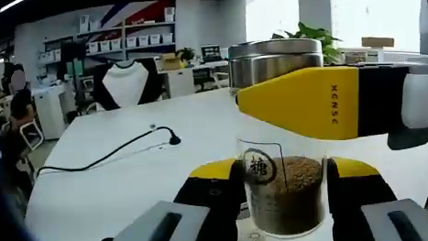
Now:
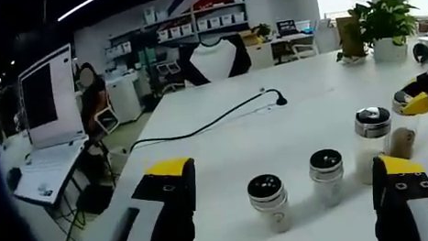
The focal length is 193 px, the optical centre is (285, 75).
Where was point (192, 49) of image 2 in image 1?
[106, 70]
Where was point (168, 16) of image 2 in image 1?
[100, 27]
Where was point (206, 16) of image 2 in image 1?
[136, 32]
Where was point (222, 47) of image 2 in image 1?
[135, 70]
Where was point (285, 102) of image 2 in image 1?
[178, 141]
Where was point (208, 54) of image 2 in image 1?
[121, 77]
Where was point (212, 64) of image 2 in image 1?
[123, 88]
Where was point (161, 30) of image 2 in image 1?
[92, 42]
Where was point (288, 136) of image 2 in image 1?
[169, 185]
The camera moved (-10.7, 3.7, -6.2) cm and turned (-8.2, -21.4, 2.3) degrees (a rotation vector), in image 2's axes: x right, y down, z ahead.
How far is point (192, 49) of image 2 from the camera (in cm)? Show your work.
In image 1: (106, 70)
Lens distortion: too large to triangulate
Depth by eye: about 116.2 cm
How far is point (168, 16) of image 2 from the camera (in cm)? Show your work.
In image 1: (100, 27)
Lens distortion: too large to triangulate
Depth by eye: about 431.9 cm
